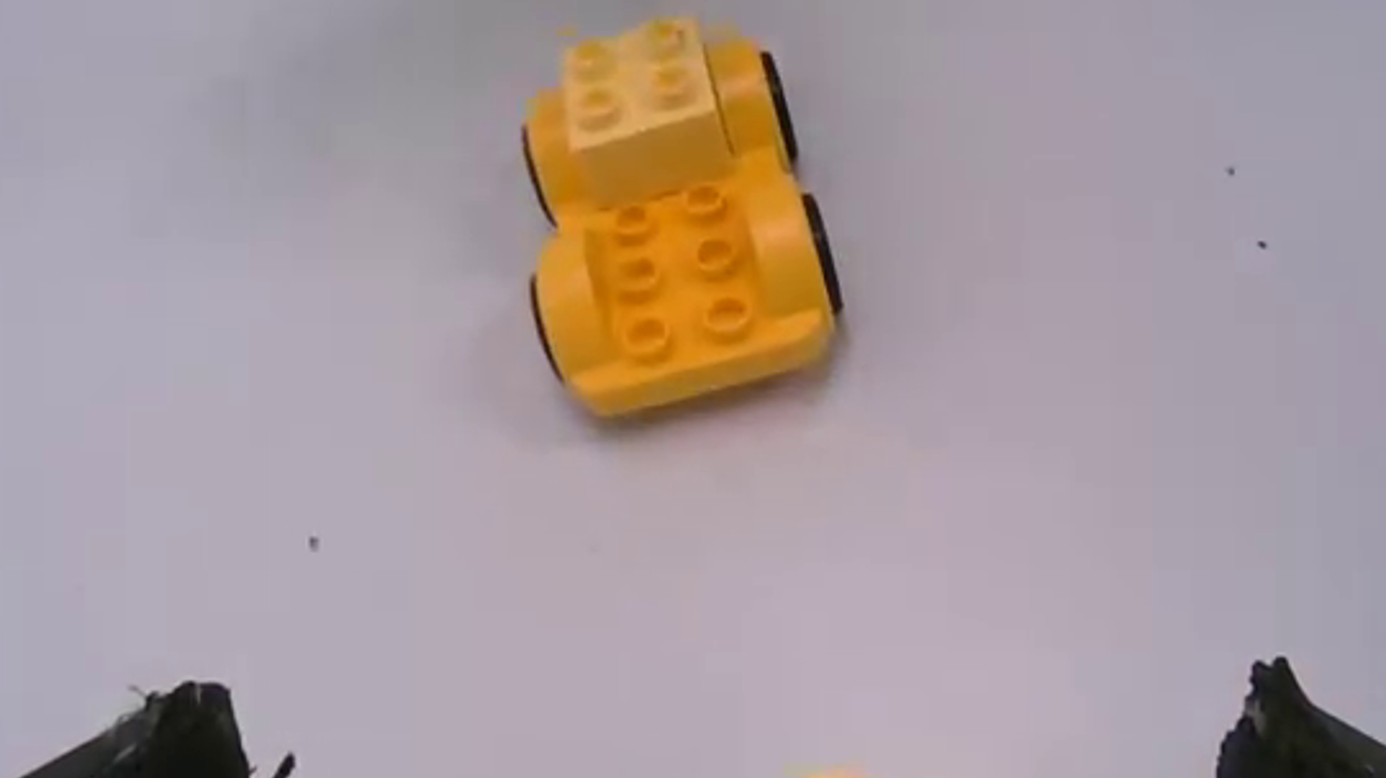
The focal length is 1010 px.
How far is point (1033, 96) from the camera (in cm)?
23.6
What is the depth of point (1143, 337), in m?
0.195
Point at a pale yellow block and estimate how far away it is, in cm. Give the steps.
Location: (640, 101)
Endpoints: (620, 37), (663, 193)
Span in the image = √((663 - 620)² + (193 - 37)²) = 162 px
Real span ≈ 3.6 cm
Depth = focal length × real span / span in the image = 1010 × 3.6 / 162 = 22.4 cm
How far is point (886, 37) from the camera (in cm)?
25.9
